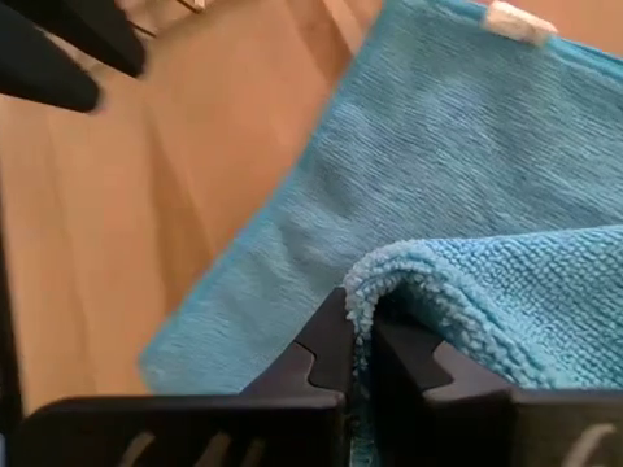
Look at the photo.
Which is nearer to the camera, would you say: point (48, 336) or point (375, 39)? Point (375, 39).
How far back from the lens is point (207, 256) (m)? About 0.194 meters.
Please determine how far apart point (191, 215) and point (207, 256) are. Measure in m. About 0.023 meters.
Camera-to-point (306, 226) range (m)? About 0.172 meters.
